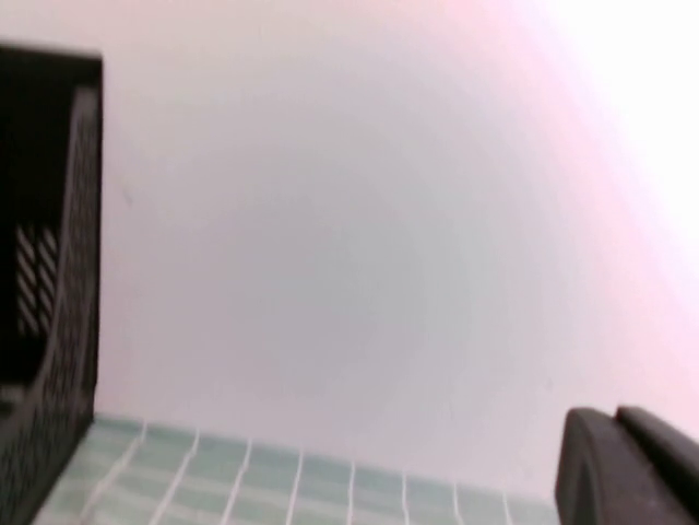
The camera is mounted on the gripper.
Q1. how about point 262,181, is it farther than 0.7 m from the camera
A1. nope

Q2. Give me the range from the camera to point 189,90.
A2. 0.483 m

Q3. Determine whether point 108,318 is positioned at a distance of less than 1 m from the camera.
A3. yep

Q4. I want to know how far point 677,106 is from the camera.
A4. 0.459 m

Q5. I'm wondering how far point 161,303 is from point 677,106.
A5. 0.409 m

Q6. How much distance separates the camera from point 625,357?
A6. 0.517 m

